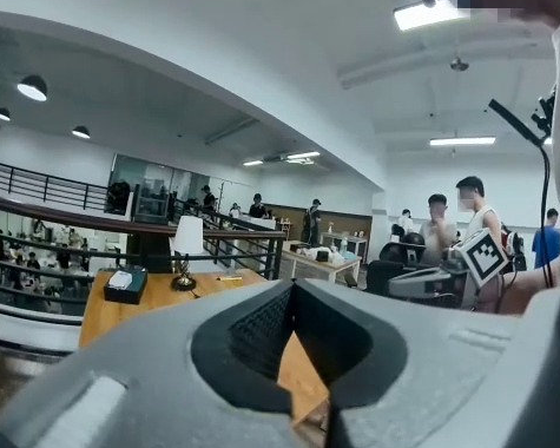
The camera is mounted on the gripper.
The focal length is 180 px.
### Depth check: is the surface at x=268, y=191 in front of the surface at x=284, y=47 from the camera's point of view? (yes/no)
No

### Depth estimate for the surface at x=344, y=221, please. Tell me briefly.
I'd estimate 5.21 meters.

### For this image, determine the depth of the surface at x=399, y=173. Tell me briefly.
That's 3.98 meters.

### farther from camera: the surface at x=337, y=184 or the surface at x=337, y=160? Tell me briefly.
That would be the surface at x=337, y=184.

